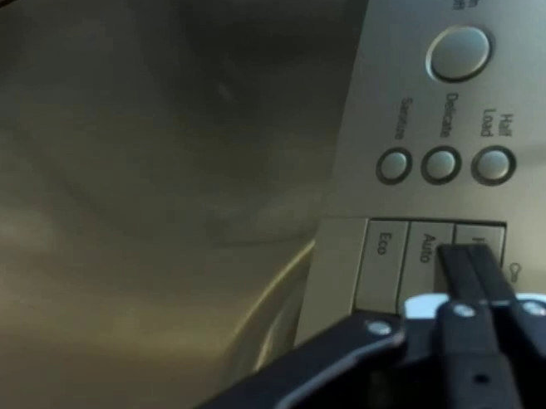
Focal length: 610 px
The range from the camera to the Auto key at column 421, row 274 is 17.9 cm.
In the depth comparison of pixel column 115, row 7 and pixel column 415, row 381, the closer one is pixel column 415, row 381.
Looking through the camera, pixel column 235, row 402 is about 10.0 cm away.
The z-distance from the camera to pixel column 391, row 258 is 18.7 cm.
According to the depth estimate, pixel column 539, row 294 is 15.9 cm from the camera.
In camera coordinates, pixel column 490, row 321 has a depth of 11.9 cm.
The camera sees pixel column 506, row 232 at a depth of 17.0 cm.
